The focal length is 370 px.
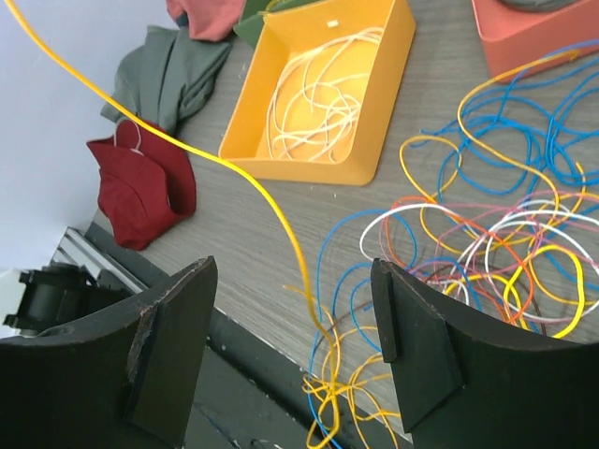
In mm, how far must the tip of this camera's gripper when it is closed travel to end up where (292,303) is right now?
239

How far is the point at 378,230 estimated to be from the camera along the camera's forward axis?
352 millimetres

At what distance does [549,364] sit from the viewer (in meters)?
0.046

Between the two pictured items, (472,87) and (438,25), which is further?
(438,25)

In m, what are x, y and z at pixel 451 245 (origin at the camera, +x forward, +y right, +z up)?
(0.307, 0.127, -0.018)

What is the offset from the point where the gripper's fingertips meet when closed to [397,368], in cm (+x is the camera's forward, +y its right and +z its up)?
(-3.1, 3.4, -2.9)

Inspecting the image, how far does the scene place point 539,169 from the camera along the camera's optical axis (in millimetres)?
288

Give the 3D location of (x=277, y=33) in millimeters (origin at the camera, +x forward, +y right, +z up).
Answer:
(473, -30, 248)

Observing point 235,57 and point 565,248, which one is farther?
point 235,57

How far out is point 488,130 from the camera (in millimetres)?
320

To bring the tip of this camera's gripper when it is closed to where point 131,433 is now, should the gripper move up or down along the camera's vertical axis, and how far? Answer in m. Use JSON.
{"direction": "down", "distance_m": 0.029}

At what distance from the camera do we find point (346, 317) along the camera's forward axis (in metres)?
0.341

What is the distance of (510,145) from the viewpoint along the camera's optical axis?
1.006ft

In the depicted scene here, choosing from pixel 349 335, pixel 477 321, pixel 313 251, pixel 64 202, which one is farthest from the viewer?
pixel 64 202

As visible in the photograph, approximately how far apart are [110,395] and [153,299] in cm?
3.0

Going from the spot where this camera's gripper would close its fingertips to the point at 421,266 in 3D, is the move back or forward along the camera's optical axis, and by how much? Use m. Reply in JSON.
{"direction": "forward", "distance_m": 0.164}

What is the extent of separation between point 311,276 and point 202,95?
36.9cm

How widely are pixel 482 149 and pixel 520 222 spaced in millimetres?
93

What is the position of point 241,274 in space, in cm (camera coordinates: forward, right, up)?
(43.3, -7.0, -6.0)

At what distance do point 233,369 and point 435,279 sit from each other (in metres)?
0.235

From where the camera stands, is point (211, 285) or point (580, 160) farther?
point (580, 160)

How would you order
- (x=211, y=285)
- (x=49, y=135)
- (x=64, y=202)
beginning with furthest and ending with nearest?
(x=64, y=202) → (x=49, y=135) → (x=211, y=285)

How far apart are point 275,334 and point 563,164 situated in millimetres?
297

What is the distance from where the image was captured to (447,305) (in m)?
0.094

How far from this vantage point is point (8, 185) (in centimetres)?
64.5

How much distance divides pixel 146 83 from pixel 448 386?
64.7 centimetres

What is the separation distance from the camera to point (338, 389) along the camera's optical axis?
32.3 cm
